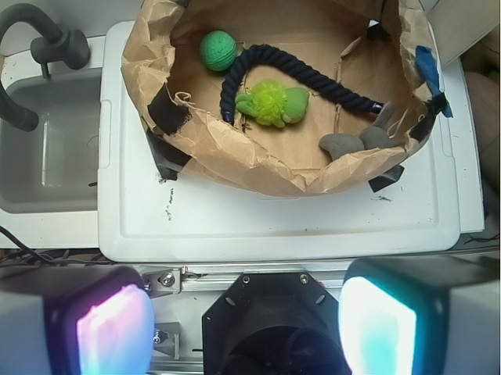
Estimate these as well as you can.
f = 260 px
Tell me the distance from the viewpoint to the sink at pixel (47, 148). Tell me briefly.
The range from the camera to the sink at pixel (47, 148) is 37.0 centimeters.
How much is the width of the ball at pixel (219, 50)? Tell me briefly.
The ball at pixel (219, 50) is roughly 3.9 centimeters across.
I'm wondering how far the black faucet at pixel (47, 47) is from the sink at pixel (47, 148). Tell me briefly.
From the sink at pixel (47, 148) to the black faucet at pixel (47, 47) it is 14.7 centimeters.
